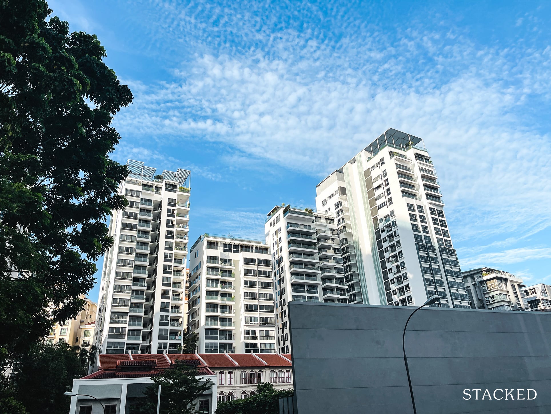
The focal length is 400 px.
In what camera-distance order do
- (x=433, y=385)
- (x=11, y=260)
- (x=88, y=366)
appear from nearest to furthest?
1. (x=11, y=260)
2. (x=433, y=385)
3. (x=88, y=366)

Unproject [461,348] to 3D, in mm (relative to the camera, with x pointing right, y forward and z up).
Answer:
(12175, 26156, -9232)

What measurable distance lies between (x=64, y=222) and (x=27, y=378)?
3818 cm

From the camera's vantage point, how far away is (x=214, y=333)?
2982 inches

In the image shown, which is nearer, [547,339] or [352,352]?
[352,352]

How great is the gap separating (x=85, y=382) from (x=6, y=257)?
3357 centimetres

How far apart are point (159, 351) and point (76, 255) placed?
49.9 metres

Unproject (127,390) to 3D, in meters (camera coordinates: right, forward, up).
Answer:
(-18.71, 50.34, -23.14)

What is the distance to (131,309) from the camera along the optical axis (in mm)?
73375

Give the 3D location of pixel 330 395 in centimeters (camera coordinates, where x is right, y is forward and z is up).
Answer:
(302, 2189, -1033)

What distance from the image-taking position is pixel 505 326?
28031 mm

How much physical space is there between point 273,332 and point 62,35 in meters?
64.2

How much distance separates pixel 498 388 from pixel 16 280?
2945 centimetres

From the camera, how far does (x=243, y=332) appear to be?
77.1 m

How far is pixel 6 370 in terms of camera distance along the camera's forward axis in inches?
1879

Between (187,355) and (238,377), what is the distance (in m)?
8.78

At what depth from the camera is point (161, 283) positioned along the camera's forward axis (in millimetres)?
77562

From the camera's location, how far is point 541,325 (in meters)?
29.1

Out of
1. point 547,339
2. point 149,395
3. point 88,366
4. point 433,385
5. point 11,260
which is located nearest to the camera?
point 11,260

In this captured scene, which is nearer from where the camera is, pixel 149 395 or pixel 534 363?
pixel 534 363

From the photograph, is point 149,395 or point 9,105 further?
point 149,395

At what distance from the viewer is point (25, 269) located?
2091 cm

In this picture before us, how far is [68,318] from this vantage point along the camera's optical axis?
87.6ft
